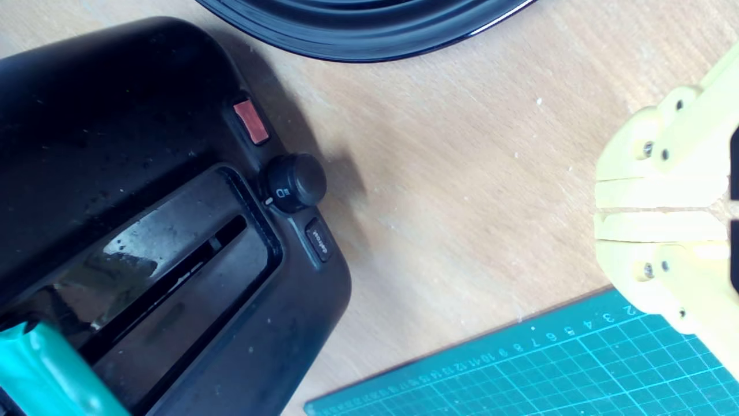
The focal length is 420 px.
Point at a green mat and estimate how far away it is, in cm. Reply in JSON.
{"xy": [519, 370], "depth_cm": 34.3}
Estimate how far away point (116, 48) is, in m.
0.213
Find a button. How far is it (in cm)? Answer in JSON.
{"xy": [317, 238], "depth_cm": 29.0}
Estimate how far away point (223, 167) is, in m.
0.238
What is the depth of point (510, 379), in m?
0.353
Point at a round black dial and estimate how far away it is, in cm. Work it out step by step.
Pixel: (295, 182)
Edges: (269, 189), (325, 175)
Size in the image = √((325 − 269)² + (189 − 175)²) = 58 px
True size ≈ 3.7 cm
Distance = focal length × true size ÷ size in the image = 420 × 3.7 ÷ 58 = 26.8 cm
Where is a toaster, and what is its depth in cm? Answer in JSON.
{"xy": [116, 115], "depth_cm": 19.8}
